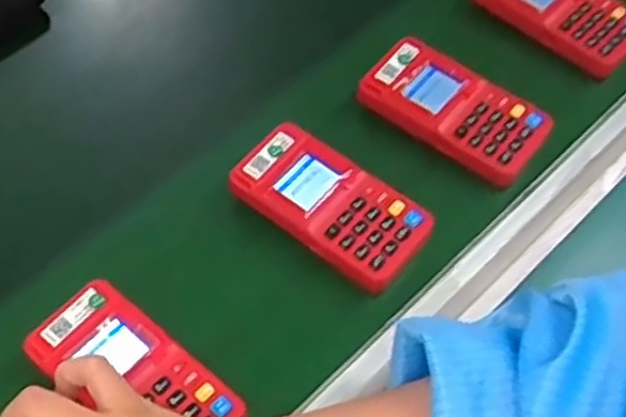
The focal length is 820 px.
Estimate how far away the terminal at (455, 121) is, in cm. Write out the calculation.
Edge pixels: (376, 63), (532, 158)
Real size ≈ 12.3 cm
Size in pixels = √((532 - 376)² + (158 - 63)²) = 183 px
Distance from the camera = focal length · real size / size in pixels = 820 · 12.3 / 183 = 55.1 cm
